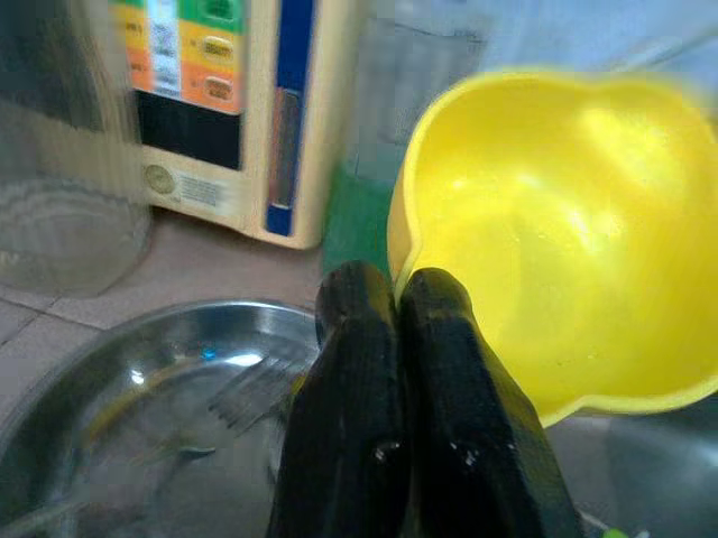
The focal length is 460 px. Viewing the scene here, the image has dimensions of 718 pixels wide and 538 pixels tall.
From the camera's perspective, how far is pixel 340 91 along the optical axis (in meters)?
0.223

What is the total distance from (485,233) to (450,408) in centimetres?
11.9

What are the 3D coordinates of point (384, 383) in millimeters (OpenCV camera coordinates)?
(3, 16, 62)

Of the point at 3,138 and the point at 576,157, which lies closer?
the point at 576,157

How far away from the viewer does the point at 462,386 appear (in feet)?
0.205

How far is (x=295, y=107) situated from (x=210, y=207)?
8.9 centimetres

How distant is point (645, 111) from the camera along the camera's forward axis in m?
0.159

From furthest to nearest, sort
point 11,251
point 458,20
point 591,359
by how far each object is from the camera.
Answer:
point 11,251
point 458,20
point 591,359

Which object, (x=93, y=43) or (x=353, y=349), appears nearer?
(x=353, y=349)

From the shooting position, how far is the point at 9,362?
214mm

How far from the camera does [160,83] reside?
0.235 metres

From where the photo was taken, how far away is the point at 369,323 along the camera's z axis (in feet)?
0.237

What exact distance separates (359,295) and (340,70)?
0.165 meters

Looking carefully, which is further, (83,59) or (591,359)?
(83,59)

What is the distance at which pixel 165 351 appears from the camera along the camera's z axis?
0.207 m

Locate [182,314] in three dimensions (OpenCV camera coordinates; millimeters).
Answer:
(-86, 24, 217)

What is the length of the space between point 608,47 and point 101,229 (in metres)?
0.381

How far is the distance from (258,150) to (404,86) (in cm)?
8.8

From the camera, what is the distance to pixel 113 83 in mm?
231

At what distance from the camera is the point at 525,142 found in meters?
0.169

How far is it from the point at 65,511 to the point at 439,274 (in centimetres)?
15.7

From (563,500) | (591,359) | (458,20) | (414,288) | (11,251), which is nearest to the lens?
(563,500)

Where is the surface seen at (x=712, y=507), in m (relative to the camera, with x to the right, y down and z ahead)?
(0.315, 0.216, 0.397)
